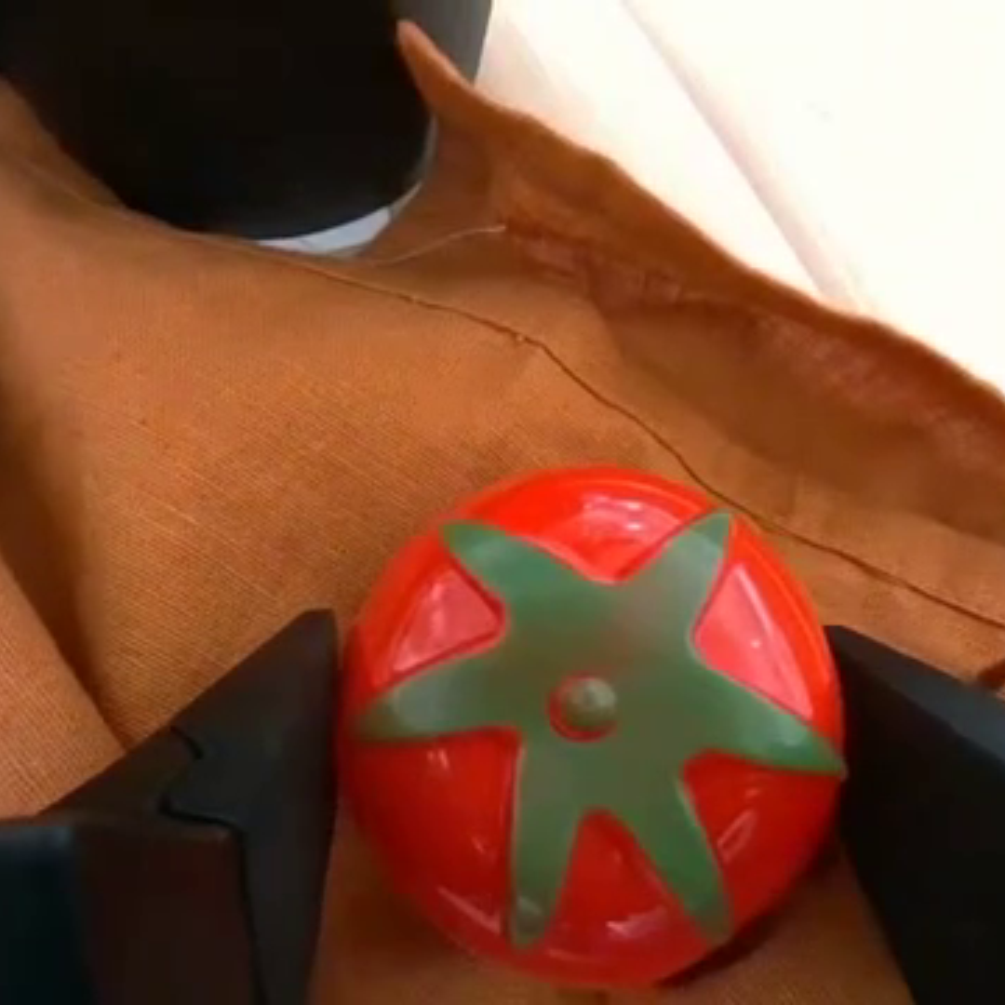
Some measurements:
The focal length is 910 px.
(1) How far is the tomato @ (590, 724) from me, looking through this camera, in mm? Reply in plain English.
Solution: From where the picture was taken, the tomato @ (590, 724) is about 83 mm away.
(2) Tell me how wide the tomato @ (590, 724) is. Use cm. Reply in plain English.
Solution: To fit around the tomato @ (590, 724), the fingers should spread 4.9 cm.
